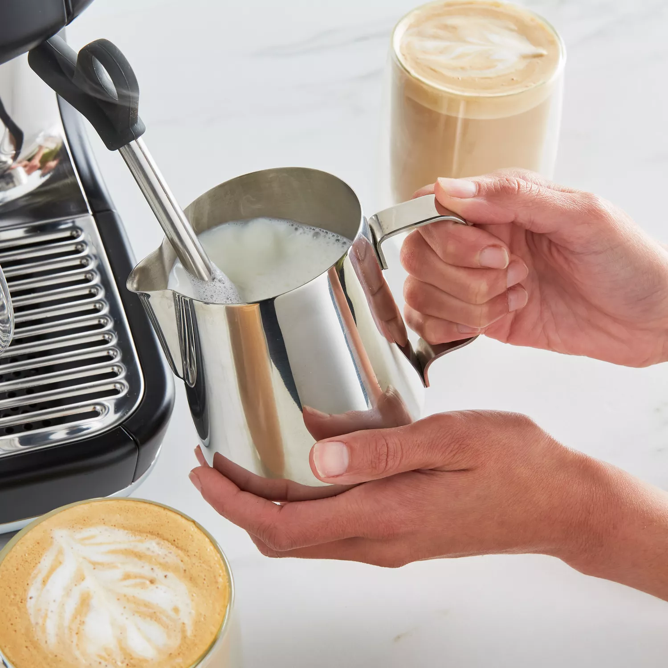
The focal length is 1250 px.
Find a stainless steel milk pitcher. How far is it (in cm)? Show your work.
Pixel: (293, 336)
Edge pixels: (261, 494), (325, 173)
Apparent size = √((325 − 261)² + (494 − 173)²) = 327 px
Actual size ≈ 13.2 cm
Depth = focal length × actual size ÷ apparent size = 1250 × 13.2 ÷ 327 = 50.5 cm
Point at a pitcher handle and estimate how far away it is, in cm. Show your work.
Pixel: (407, 223)
Edge pixels: (405, 201), (427, 386)
Apparent size = √((427 − 405)² + (386 − 201)²) = 186 px
Actual size ≈ 7.6 cm
Depth = focal length × actual size ÷ apparent size = 1250 × 7.6 ÷ 186 = 51.1 cm
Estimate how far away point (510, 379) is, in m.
0.672
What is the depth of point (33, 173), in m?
0.644
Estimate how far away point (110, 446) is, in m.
0.543
